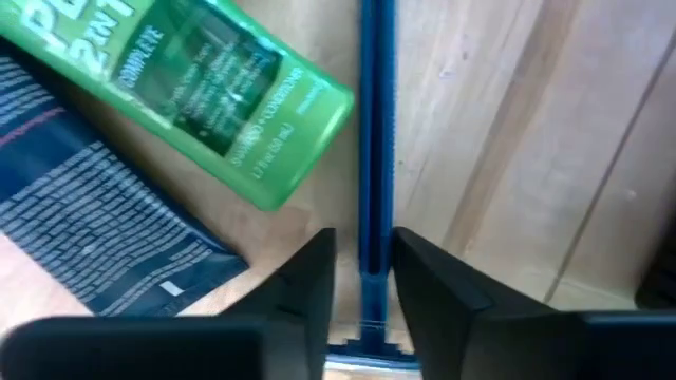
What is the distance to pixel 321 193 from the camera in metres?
0.10

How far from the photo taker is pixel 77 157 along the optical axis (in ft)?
0.25

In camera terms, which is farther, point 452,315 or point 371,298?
point 371,298

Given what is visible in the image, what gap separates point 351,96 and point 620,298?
4.63 inches

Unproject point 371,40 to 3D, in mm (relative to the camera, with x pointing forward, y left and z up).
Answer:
(91, -9, 39)

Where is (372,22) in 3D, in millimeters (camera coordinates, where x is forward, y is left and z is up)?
(91, -9, 44)

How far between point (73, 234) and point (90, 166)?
1.8 centimetres

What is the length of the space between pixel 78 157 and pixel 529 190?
0.12 m

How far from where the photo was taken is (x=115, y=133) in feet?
0.30

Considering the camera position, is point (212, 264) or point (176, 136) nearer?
point (176, 136)

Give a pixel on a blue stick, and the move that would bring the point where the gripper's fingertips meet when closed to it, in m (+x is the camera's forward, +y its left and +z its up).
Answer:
(376, 126), offset (-0.015, 0.000, 0.036)

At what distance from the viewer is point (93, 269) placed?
8.5 cm

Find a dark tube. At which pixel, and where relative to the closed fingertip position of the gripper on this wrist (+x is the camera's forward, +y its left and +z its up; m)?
[86, 211], offset (-0.029, 0.069, 0.013)

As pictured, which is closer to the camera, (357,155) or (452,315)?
(452,315)

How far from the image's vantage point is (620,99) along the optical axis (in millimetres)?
103

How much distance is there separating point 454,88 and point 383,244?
4.9 centimetres

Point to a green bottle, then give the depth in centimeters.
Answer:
(221, 86), 6.8 centimeters

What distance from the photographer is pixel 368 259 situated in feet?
0.34

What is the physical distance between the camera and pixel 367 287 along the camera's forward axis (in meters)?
0.10

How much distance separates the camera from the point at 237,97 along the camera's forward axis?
69 millimetres
